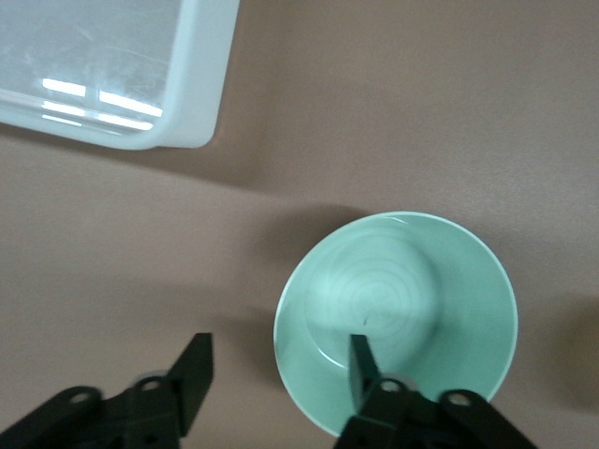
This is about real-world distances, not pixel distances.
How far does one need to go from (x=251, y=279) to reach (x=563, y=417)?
223 mm

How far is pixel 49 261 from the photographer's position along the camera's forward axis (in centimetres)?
20.6

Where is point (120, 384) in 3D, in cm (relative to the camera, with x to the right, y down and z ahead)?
(-11.0, 9.5, 21.8)

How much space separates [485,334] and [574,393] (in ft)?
0.330

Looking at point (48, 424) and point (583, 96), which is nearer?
point (48, 424)

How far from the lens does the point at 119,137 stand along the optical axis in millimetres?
104

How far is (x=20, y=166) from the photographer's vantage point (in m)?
0.199

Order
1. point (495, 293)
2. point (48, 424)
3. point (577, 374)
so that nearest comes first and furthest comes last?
1. point (48, 424)
2. point (495, 293)
3. point (577, 374)

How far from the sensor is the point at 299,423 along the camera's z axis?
227mm

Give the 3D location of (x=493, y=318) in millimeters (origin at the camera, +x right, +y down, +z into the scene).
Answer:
(101, 47, 190)

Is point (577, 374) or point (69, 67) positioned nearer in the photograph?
point (69, 67)

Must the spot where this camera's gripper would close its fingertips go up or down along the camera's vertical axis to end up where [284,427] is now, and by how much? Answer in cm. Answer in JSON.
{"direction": "down", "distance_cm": 6.3}

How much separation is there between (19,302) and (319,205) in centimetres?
18.3

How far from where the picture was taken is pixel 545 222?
0.218 meters

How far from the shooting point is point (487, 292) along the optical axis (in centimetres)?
19.2

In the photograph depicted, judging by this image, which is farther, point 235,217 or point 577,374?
point 577,374

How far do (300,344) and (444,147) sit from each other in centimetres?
14.1

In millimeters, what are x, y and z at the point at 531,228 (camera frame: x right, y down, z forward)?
(139, 0, 218)

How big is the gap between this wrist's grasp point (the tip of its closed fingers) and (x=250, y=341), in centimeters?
5.9

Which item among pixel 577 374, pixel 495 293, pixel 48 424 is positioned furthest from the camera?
pixel 577 374

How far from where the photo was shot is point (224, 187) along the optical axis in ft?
0.677

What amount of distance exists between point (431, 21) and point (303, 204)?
0.124m

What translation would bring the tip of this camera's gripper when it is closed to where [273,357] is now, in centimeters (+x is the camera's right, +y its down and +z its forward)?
(-0.7, 1.7, 5.6)

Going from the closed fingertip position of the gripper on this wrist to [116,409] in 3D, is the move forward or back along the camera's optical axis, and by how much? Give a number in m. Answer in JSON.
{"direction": "back", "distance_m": 0.055}

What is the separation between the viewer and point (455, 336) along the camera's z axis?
8.31 inches

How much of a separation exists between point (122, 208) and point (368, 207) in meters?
0.141

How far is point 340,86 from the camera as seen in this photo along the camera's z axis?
0.203 meters
